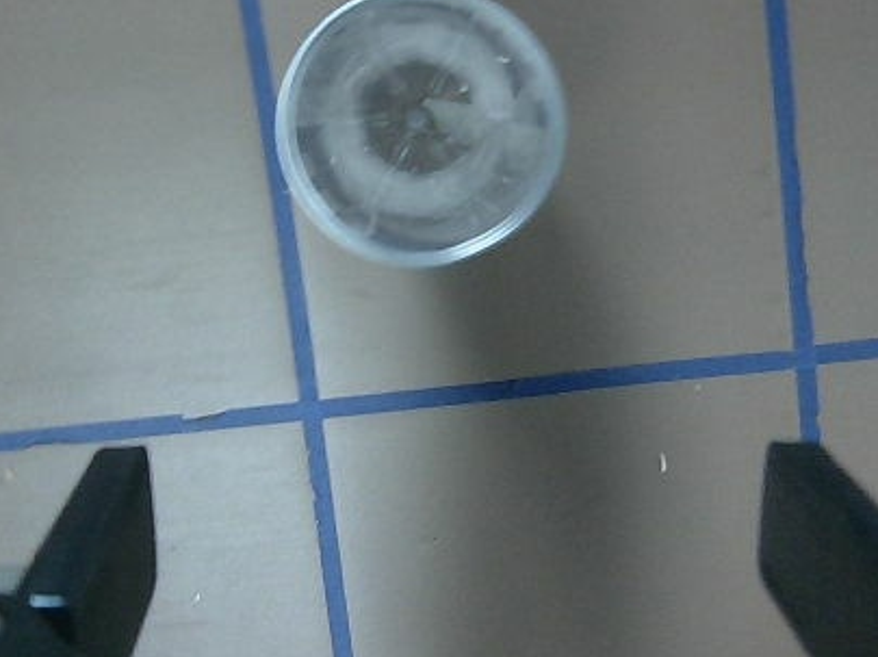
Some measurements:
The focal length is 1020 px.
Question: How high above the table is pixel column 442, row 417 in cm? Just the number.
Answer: 0.0

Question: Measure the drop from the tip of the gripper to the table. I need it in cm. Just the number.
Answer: 32.7

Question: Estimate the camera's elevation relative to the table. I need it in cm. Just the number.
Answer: 48.1

